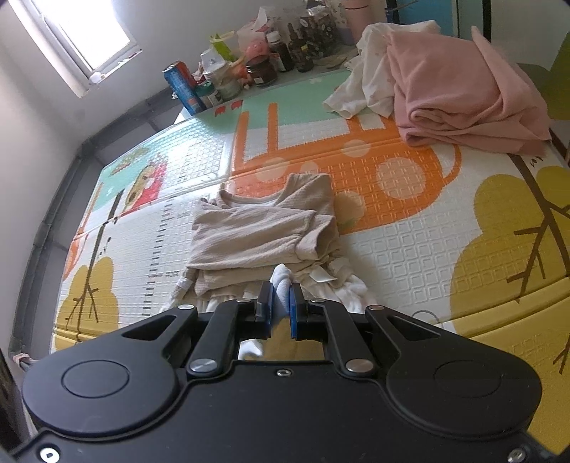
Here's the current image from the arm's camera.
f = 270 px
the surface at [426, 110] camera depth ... 30.7 cm
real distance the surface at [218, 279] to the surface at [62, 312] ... 55.1 cm
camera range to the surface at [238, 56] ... 66.4 cm
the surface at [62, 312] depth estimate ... 48.6 cm
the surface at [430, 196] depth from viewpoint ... 30.3 cm
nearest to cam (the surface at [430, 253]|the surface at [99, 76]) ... the surface at [430, 253]
